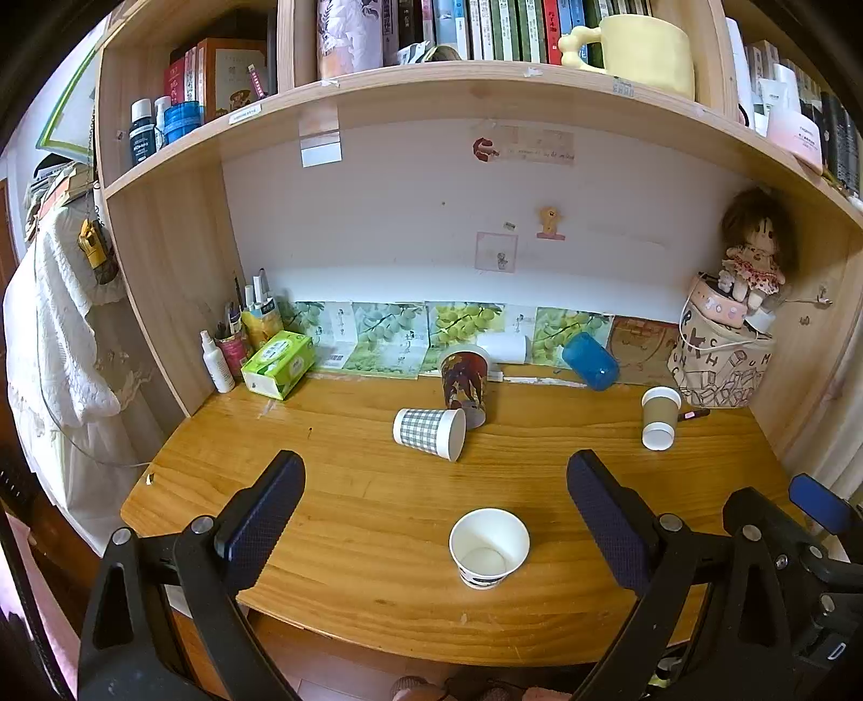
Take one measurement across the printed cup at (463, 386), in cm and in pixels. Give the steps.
True size: about 6.5 cm
Endpoints: (442, 384), (485, 388)
Size in pixels = sqrt((485 - 442)^2 + (388 - 384)^2) = 43 px
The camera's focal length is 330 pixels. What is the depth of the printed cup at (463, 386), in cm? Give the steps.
Distance = focal length * true size / size in pixels = 330 * 6.5 / 43 = 49.9 cm
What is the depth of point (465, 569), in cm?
24.6
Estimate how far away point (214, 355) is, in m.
0.539
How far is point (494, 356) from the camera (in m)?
0.602
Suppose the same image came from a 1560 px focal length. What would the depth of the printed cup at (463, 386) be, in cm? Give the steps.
Distance = focal length * true size / size in pixels = 1560 * 6.5 / 43 = 235.8 cm
